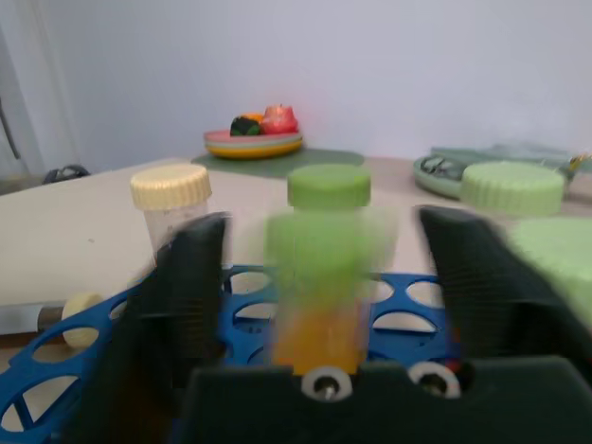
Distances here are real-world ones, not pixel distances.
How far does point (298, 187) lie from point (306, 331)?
6.4 centimetres

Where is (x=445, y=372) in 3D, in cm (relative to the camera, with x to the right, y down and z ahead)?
(2.2, 2.2, 5.5)

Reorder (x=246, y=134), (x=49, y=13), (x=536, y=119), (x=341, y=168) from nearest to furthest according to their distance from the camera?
1. (x=341, y=168)
2. (x=536, y=119)
3. (x=246, y=134)
4. (x=49, y=13)

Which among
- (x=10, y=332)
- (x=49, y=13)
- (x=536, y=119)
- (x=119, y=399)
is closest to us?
(x=119, y=399)

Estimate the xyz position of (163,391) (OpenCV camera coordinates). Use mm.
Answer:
(-26, 33, 73)

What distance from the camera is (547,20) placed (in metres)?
0.489

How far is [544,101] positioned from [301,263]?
57.6 centimetres

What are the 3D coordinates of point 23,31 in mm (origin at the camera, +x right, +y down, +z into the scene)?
(-798, -558, 1073)

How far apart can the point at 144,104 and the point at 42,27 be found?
19.25 inches

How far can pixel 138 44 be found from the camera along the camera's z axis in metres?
0.913

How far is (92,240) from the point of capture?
0.400 meters

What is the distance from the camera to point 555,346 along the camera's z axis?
6.7cm

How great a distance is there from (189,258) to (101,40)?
1133 millimetres

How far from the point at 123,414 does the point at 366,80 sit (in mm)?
681

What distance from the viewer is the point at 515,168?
0.153 metres

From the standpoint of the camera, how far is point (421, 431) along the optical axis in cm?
4.6

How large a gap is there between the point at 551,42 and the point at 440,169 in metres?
0.223

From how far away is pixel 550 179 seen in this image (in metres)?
0.140

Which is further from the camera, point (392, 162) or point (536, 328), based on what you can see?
point (392, 162)

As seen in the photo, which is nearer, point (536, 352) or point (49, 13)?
point (536, 352)

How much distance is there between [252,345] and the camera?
153 mm

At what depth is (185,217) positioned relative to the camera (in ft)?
0.530

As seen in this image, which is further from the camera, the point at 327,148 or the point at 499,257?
the point at 327,148
